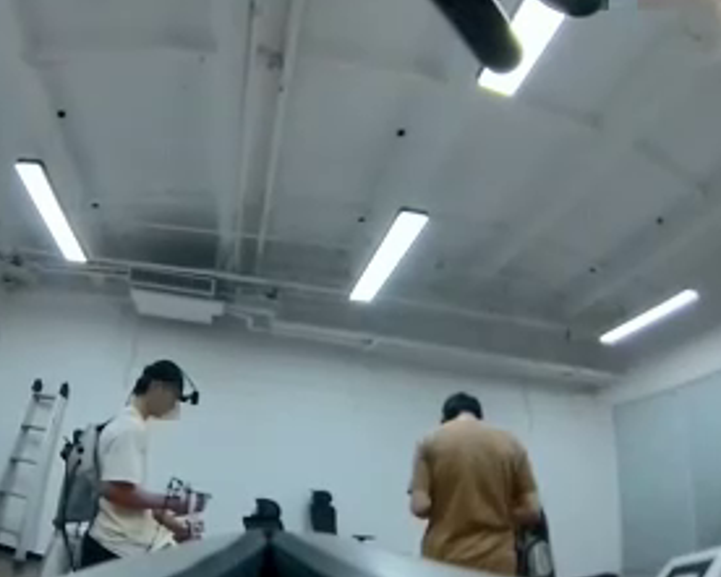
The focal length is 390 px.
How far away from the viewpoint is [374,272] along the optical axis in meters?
2.975

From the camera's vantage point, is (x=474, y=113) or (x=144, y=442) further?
(x=474, y=113)

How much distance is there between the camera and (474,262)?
414.9 cm

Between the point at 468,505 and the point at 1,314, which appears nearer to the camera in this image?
the point at 468,505

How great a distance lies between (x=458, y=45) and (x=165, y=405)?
2468mm

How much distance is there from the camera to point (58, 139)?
216.9cm

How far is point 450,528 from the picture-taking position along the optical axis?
1155mm

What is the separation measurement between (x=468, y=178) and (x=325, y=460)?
2.713 metres

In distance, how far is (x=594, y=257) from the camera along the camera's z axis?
4112 millimetres

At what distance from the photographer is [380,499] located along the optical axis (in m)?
3.440

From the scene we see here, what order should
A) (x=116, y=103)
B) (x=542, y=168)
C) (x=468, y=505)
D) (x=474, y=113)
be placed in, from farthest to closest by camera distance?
(x=542, y=168) > (x=474, y=113) > (x=116, y=103) > (x=468, y=505)

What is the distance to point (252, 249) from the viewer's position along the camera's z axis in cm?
357.6

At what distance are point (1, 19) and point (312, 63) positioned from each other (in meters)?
1.807

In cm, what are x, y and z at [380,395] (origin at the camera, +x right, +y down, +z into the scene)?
(22.2, 107.0, 394.4)

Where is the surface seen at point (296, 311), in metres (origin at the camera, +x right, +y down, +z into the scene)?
(-0.598, 0.219, 3.724)

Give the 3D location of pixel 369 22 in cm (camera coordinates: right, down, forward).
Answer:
(11.6, -146.7, 205.0)

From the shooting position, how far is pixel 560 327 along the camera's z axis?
4291mm

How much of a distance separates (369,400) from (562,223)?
2471 millimetres

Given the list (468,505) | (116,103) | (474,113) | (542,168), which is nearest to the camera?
(468,505)

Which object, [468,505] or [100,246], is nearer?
[468,505]

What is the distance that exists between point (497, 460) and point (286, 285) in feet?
8.163

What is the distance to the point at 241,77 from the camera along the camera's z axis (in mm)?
2103

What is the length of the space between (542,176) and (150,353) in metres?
3.740
